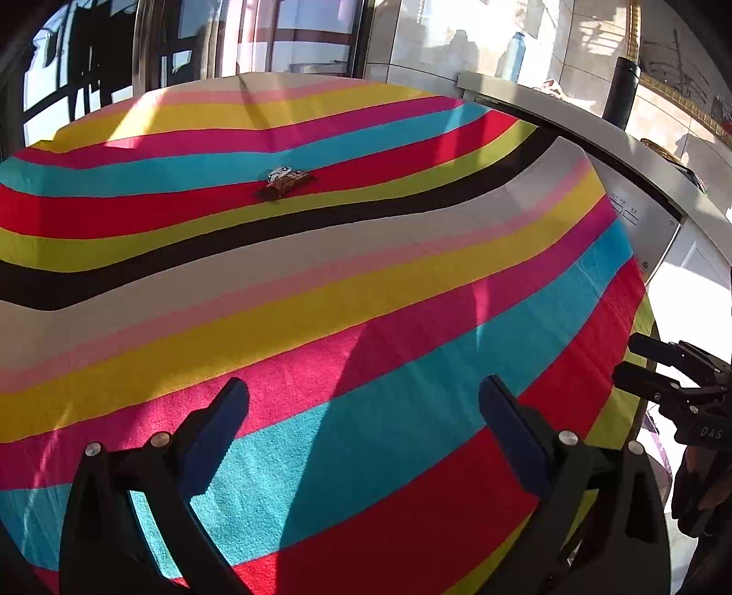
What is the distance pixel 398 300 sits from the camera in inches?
8.79

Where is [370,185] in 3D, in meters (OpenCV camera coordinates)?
(0.009, -0.167, 0.385)

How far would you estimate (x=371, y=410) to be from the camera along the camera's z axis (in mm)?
155

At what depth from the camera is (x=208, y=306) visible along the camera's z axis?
0.191 m

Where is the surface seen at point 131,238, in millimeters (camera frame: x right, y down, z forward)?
(-262, -70, 230)

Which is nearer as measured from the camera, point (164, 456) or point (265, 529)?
point (164, 456)

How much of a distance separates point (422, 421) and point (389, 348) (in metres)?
0.055

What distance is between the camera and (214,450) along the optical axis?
2.86 inches

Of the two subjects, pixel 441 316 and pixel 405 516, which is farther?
pixel 441 316

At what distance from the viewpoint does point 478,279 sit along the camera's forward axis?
0.852ft

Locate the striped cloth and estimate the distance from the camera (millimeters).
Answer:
[320, 284], 224 millimeters

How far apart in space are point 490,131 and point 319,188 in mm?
348

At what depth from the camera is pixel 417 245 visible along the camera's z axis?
28.7 cm

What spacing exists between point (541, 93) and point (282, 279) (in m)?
0.633

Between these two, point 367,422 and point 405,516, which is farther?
point 367,422

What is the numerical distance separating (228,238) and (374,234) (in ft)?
0.499

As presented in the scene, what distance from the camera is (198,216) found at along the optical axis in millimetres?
279

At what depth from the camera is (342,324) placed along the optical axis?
19.8cm
